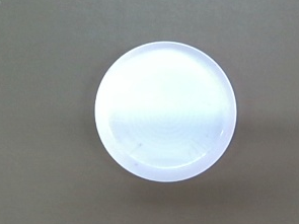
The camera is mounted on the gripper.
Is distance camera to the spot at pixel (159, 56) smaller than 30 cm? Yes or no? No
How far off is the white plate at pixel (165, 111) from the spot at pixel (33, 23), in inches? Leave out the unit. 7.9
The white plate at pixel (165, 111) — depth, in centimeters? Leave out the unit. 51.9
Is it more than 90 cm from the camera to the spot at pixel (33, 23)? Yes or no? No
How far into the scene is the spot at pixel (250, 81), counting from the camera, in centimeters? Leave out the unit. 51.2
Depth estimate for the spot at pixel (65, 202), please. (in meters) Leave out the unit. 0.556
